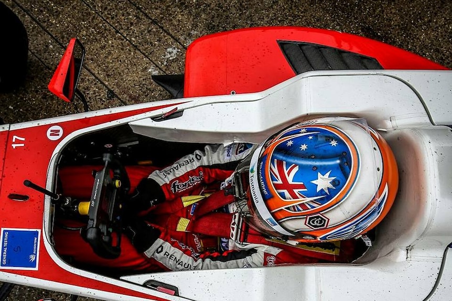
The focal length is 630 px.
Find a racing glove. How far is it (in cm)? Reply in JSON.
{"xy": [145, 196], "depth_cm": 156.4}
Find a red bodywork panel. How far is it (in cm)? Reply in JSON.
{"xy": [268, 58], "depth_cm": 167.7}
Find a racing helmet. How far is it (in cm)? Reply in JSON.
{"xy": [318, 181], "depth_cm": 127.4}
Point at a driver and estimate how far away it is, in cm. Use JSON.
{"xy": [268, 199], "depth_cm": 132.0}
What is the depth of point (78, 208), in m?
1.474
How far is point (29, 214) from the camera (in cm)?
147.8
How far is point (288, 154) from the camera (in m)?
1.310
